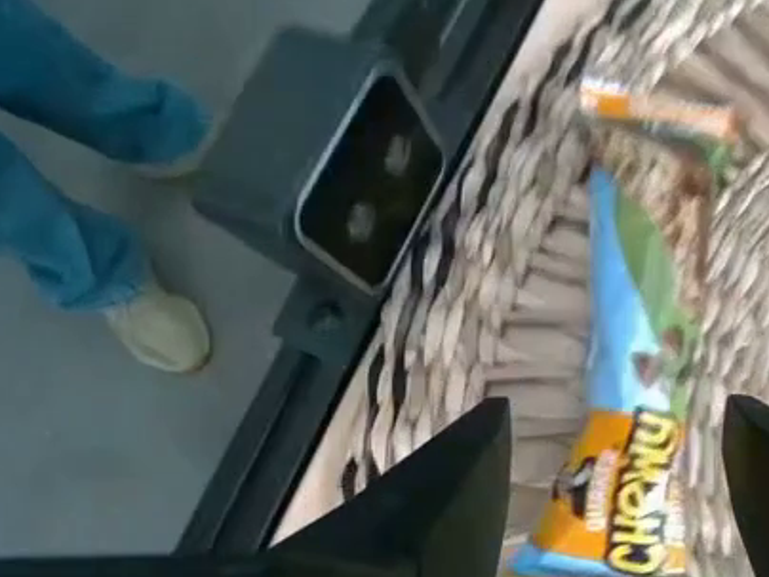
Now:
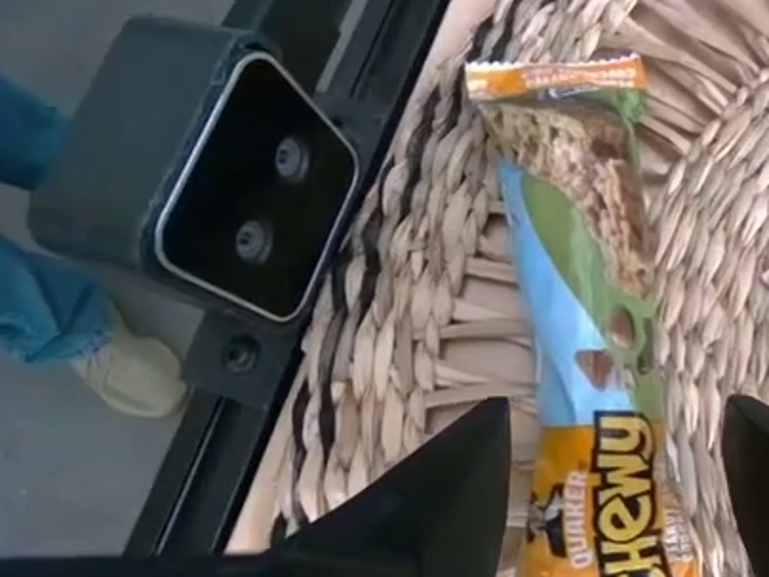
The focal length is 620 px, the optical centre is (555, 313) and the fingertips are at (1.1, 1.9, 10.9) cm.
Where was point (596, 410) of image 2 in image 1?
[639, 405]
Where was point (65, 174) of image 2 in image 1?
[222, 157]
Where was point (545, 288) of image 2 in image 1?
[615, 296]
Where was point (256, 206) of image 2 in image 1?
[365, 193]
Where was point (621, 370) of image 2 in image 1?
[666, 377]
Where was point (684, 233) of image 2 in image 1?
[725, 250]
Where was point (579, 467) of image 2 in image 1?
[613, 448]
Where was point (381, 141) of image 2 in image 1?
[463, 142]
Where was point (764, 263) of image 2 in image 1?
out of view
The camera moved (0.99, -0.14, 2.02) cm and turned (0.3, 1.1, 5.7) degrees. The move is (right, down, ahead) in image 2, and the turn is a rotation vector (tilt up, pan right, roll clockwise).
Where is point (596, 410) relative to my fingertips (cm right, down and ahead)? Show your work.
Match in image 1: (639, 405)
Lens distortion: small
Corrected for the turn = (639, 405) rotated by (-0.3, -1.1, -5.7) degrees = (636, 400)
Shift in x = 636 − 596 = 40 px
Pixels from centre = 636 − 555 = 81 px
Depth = (focal length × move right − pixels from centre × move ahead) / shift = (620 × 0.99 − 81 × 2.02) / 40 = (613.8 − 163.62) / 40 = 450.18 / 40 = 11.3 cm
Right of the camera = (x − centre x) × depth / focal length = (596 − 555) × 11.3 / 620 = 0.7 cm
Down from the camera = (y − centre y) × depth / focal length = (410 − 313) × 11.3 / 620 = 1.8 cm
From the fingertips = (right, down, depth) − fingertips = (0.7, 1.8, 11.3) − (1.1, 1.9, 10.9) = (-0.4, -0.1, 0.4) cm
Between the fingers? yes
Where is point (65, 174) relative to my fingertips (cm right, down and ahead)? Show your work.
Match in image 1: (222, 157)
Lens distortion: small
Corrected for the turn = (222, 157) rotated by (-0.3, -1.1, -5.7) degrees = (193, 194)
Shift in x = 193 − 65 = 128 px
Pixels from centre = 193 − 555 = -362 px
Depth = (focal length × move right − pixels from centre × move ahead) / shift = (620 × 0.99 − (-362) × 2.02) / 128 = (613.8 − (-731.24)) / 128 = 1345.04 / 128 = 10.5 cm
Right of the camera = (x − centre x) × depth / focal length = (65 − 555) × 10.5 / 620 = -8.3 cm
Down from the camera = (y − centre y) × depth / focal length = (174 − 313) × 10.5 / 620 = -2.4 cm
From the fingertips = (right, down, depth) − fingertips = (-8.3, -2.4, 10.5) − (1.1, 1.9, 10.9) = (-9.4, -4.3, -0.4) cm
Between the fingers? no
